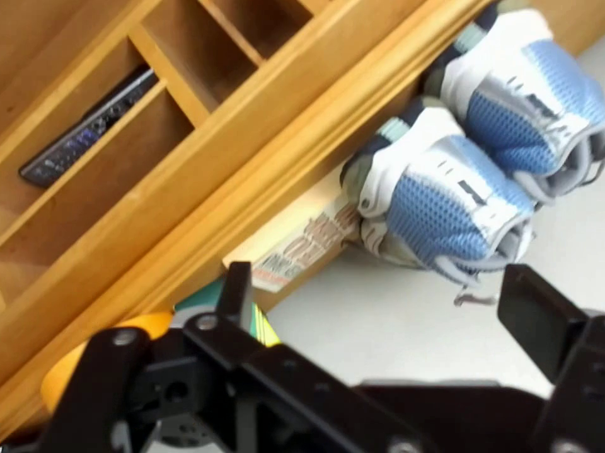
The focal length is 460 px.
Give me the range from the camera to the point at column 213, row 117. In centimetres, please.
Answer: 33.0 cm.
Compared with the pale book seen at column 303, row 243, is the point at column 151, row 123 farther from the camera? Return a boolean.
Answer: True
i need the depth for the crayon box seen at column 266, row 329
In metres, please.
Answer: 0.358 m.
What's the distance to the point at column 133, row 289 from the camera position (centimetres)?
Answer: 33.7 cm.
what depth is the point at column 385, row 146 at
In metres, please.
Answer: 0.283 m.
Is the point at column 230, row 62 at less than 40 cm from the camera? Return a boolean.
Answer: False
